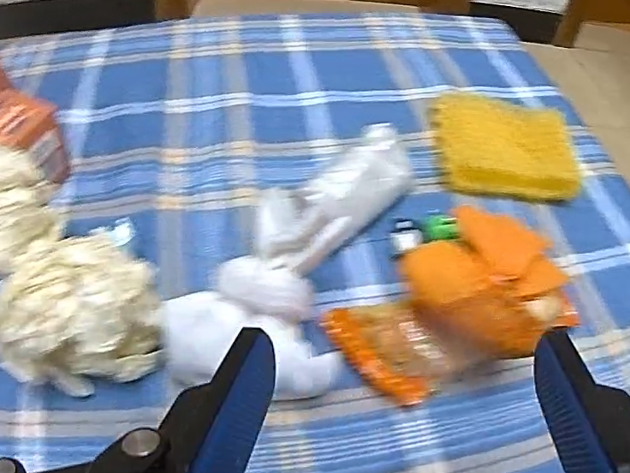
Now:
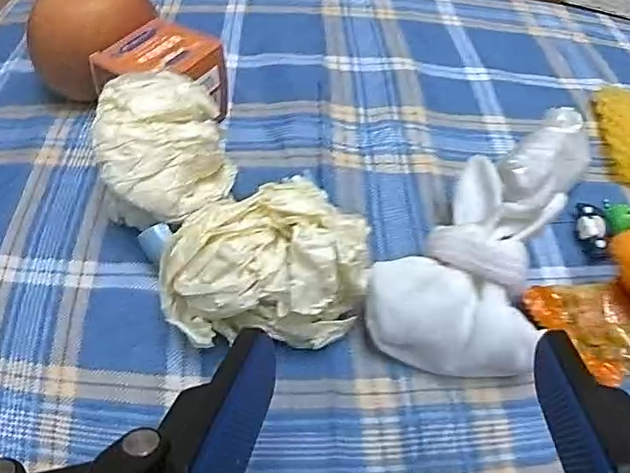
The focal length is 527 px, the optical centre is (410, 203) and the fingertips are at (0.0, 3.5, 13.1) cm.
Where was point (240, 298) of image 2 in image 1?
[44, 341]
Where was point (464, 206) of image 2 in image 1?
[263, 236]
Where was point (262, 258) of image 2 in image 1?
[59, 306]
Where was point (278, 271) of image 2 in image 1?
[74, 316]
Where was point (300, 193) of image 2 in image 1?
[88, 245]
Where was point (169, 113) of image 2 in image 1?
out of view
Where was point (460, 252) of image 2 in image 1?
[228, 286]
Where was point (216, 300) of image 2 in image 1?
[26, 344]
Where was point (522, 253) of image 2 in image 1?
[293, 281]
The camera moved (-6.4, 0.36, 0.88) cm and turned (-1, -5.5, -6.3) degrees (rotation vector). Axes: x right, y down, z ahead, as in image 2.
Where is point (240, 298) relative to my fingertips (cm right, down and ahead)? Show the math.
In image 1: (44, 341)
Lens distortion: too large to triangulate
Depth: about 14.5 cm
Right of the camera: about -4.9 cm
Down from the camera: about 2.7 cm
Offset = (right, down, depth) - fingertips = (-4.9, 2.7, 14.5) - (0.0, 3.5, 13.1) = (-4.9, -0.8, 1.4) cm
Between the fingers? no
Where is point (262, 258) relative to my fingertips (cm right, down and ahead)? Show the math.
In image 1: (59, 306)
Lens distortion: too large to triangulate
Depth: about 15.0 cm
Right of the camera = (x - centre x) * depth / focal length = (262 - 410) * 15.0 / 527 = -4.2 cm
Down from the camera = (y - centre y) * depth / focal length = (258 - 203) * 15.0 / 527 = 1.6 cm
Offset = (right, down, depth) - fingertips = (-4.2, 1.6, 15.0) - (0.0, 3.5, 13.1) = (-4.2, -1.9, 1.9) cm
Between the fingers? no
